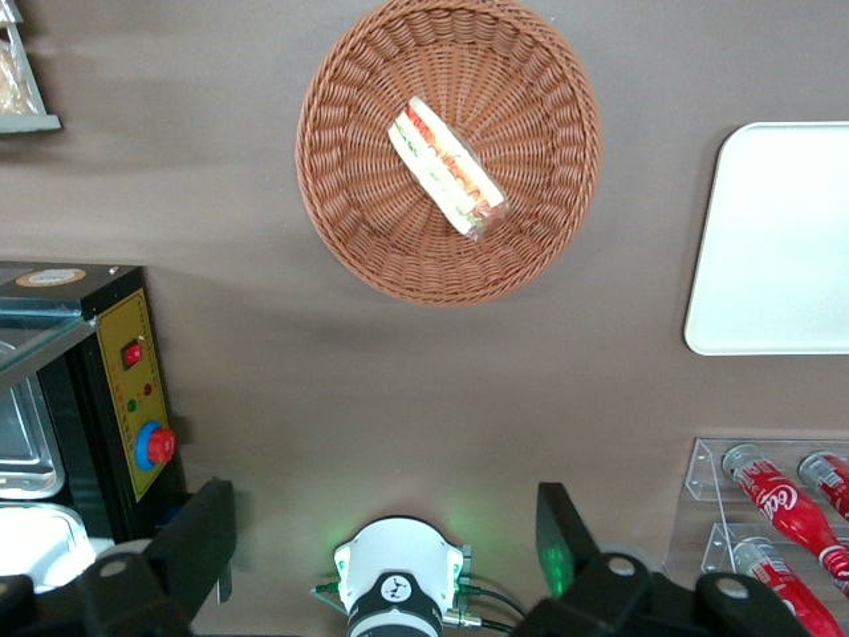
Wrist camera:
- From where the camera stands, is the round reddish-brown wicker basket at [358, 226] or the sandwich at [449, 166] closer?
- The sandwich.
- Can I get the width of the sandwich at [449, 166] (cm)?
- 5.1 centimeters.
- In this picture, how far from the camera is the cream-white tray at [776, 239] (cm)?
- 57.8 centimeters.
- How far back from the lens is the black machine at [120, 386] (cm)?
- 54.3 centimeters.
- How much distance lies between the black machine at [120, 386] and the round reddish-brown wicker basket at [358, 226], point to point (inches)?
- 12.0 inches.
